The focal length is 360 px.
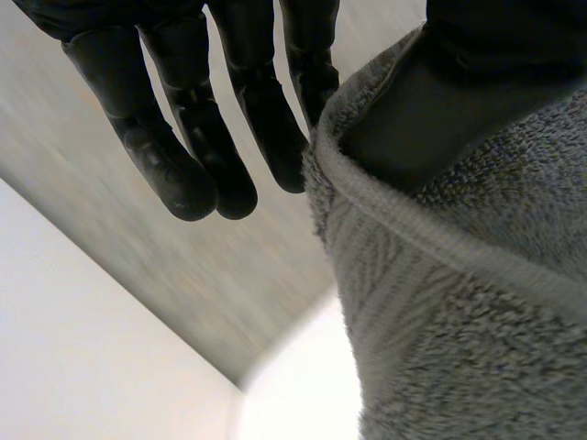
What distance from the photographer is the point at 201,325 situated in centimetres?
72.4

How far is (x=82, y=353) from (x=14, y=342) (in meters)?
0.084

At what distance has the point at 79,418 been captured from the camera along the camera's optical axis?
0.434 m

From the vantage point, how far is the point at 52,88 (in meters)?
0.640

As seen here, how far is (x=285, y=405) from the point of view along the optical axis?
0.543 meters

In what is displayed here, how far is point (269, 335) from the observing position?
28.97 inches

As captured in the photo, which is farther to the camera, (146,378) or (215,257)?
(215,257)

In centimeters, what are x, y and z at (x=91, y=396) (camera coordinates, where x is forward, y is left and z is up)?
(46.8, 26.6, -22.8)

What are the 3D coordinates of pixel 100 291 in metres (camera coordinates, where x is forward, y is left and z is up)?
(0.638, 0.346, -0.121)

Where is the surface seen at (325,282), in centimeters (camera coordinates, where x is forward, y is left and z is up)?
(72.9, -6.2, -12.1)

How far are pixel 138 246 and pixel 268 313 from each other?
11.23 inches

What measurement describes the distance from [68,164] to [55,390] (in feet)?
1.327

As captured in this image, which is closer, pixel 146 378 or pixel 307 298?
pixel 146 378

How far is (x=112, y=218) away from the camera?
68.1 cm

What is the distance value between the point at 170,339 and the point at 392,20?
736mm

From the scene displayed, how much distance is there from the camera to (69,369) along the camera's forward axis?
475 millimetres

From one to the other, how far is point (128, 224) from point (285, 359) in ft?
1.292

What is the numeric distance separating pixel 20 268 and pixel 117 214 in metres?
0.180

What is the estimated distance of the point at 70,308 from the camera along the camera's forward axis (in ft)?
1.826

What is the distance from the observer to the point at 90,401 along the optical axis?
0.461 meters
